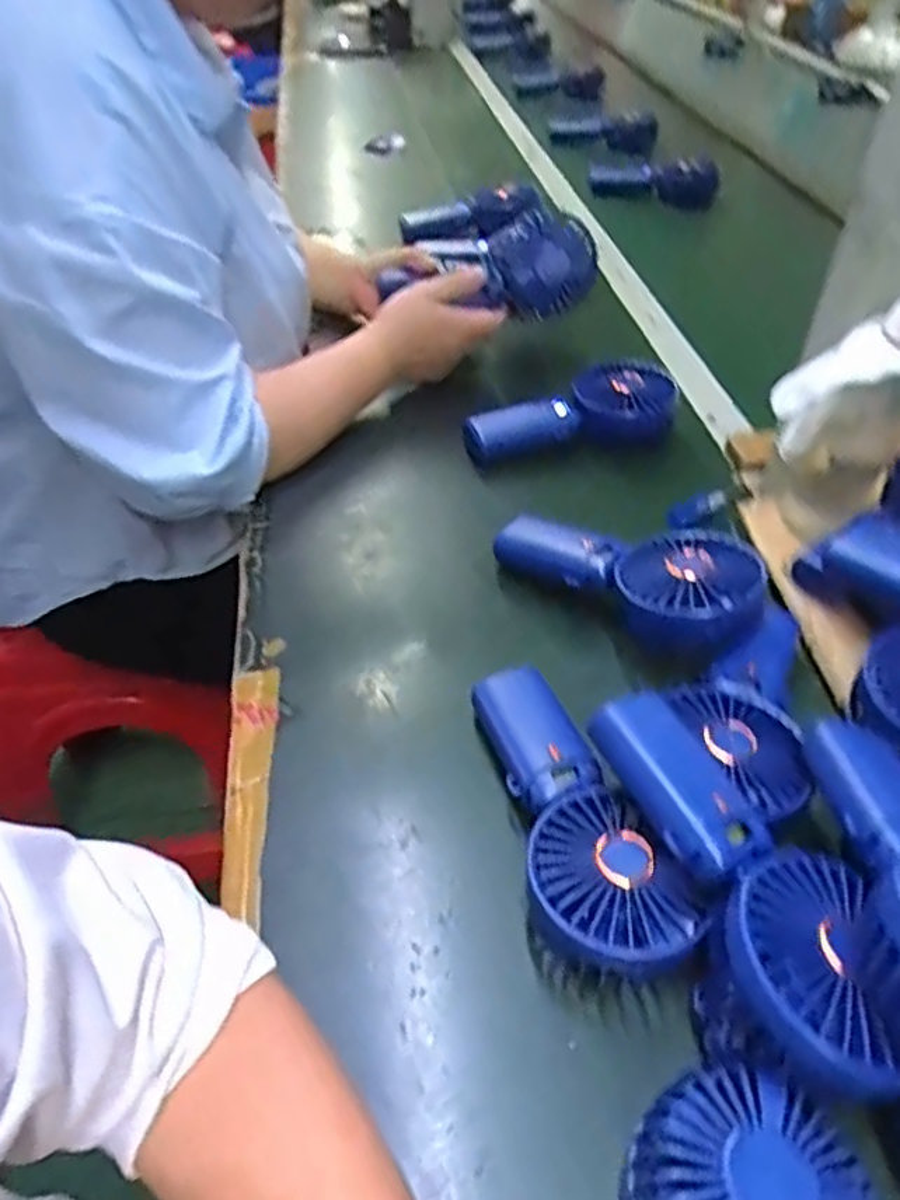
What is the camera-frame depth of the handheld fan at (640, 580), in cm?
54.3
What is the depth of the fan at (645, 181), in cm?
124.9
